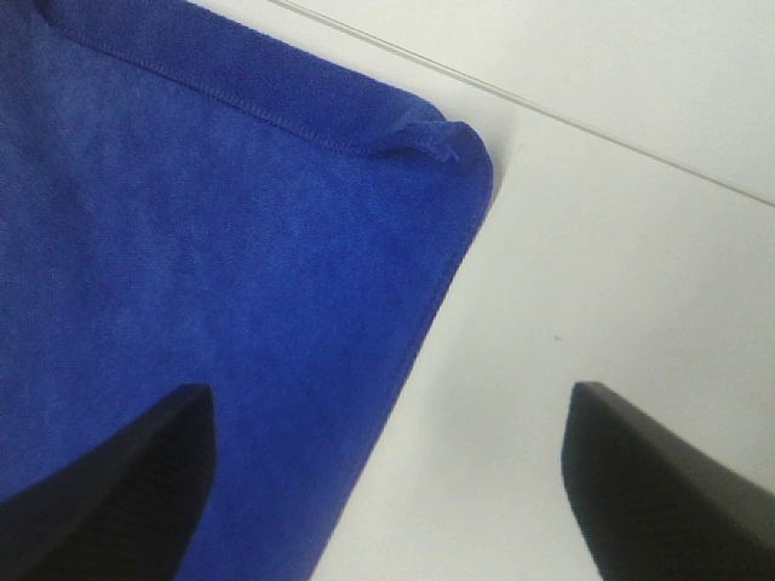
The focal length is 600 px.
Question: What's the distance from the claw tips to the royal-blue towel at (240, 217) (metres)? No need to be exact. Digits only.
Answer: 0.18

